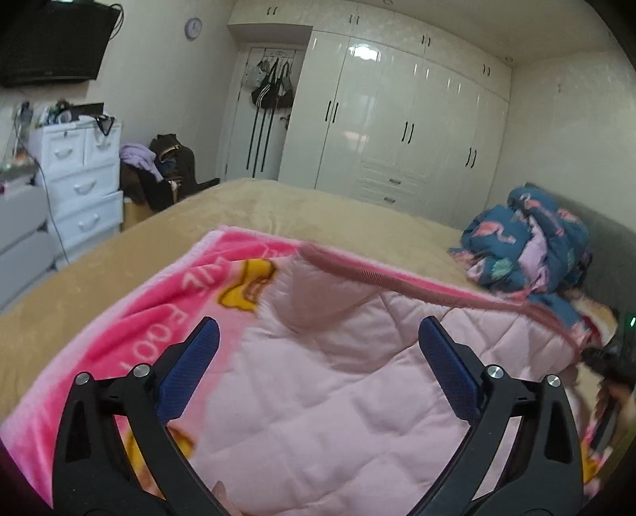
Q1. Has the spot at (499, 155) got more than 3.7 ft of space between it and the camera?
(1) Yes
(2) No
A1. 1

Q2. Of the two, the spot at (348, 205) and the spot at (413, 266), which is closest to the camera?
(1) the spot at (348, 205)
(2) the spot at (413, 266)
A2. 2

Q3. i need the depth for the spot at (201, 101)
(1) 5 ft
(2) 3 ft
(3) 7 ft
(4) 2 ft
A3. 3

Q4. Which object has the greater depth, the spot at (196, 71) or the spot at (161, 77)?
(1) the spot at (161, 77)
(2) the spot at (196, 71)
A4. 2

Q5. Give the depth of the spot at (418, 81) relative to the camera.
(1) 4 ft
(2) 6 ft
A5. 2

